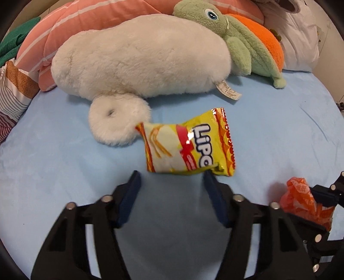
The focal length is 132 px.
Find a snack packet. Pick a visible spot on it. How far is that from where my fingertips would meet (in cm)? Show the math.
Where the fingertips would meet: at (172, 174), depth ≈ 13.1 cm
Snack packet: at (189, 144), depth ≈ 10.7 cm
Ahead = object depth - fingertip depth = 10.7 - 13.1 = -2.4 cm
Right of the fingertips ≈ 1.4 cm
Down from the fingertips ≈ -3.1 cm
Straight-line distance = √(ahead² + right² + down²) = √((-2.4)² + 1.4² + (-3.1)²) = 4.2 cm
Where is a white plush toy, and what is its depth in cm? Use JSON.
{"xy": [139, 65], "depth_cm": 10.8}
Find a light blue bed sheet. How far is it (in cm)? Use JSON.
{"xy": [64, 151], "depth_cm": 13.3}
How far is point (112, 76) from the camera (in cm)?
11.3
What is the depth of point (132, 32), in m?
0.100
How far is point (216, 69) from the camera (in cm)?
13.4
